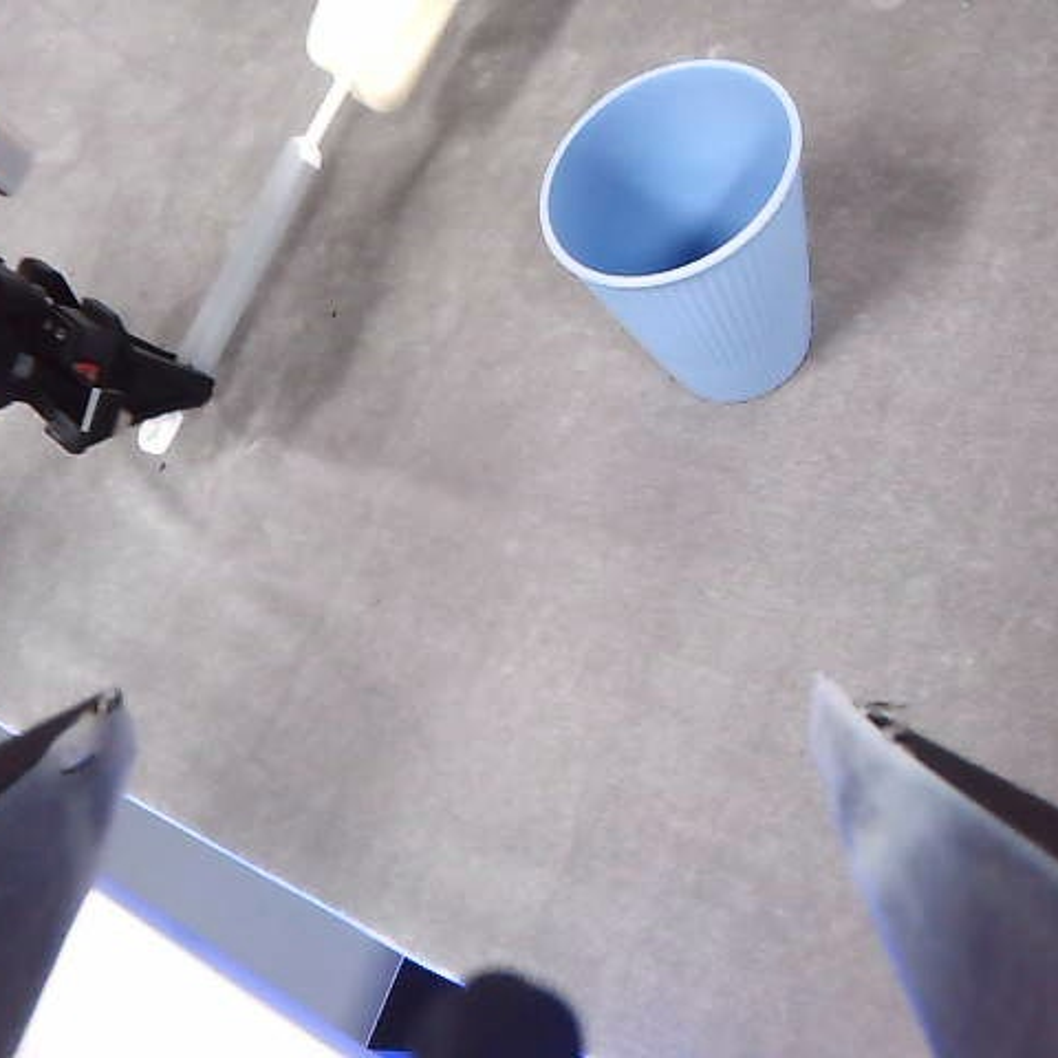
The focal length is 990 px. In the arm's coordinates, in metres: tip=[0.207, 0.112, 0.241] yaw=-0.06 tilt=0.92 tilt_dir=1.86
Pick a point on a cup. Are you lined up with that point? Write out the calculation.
Cup: pixel (673, 186)
Where the gripper would land if lowered vertically: (767, 908)
Gap right in the picture ≈ 0.008 m (measured parallel to the ground, though from here the point appears left of the landing spot)
Gap up in the picture ≈ 0.240 m
Picture right, in the arm's axes = (cos(yaw), sin(yaw)) = (cos(-0.06), sin(-0.06)) = (0.998, -0.060)
Picture up, in the arm's axes = (-sin(yaw), cos(yaw)) = (0.060, 0.998)
Move = gap right * picture right + gap up * picture up = 0.008 * (0.998, -0.060) + 0.240 * (0.060, 0.998) = (0.022, 0.239) m
Goal = tip + move = (0.207, 0.112) + (0.022, 0.239) = (0.229, 0.351) m
Length of the move = sqrt(0.022^2 + 0.239^2) = 0.240 m
Lined up (within 0.02 m)? 0.240 >= 0.02, so no
